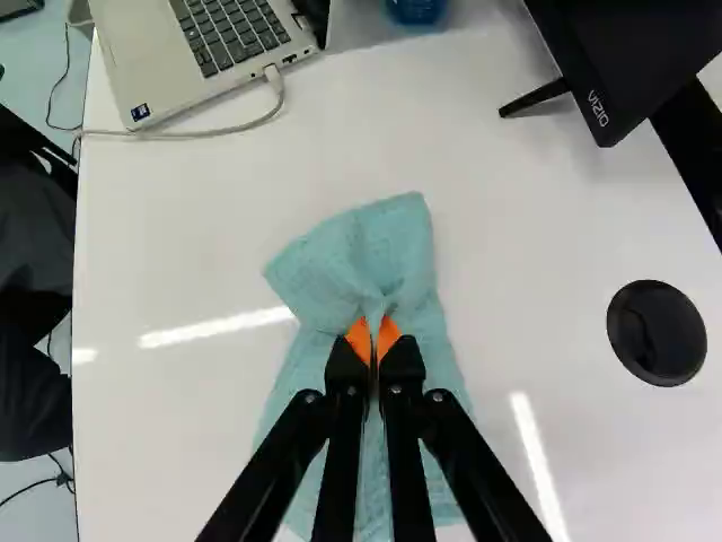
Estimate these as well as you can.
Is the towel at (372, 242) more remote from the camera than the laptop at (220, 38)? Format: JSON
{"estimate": false}
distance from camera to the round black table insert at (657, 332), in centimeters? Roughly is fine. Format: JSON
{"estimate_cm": 22}
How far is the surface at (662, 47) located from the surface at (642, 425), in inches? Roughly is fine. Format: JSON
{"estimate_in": 11}
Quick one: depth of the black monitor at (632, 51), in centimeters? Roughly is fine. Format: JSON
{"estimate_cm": 18}
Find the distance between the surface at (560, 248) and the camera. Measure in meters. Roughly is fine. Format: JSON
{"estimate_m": 0.24}
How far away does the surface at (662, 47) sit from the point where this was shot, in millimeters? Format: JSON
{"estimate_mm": 160}
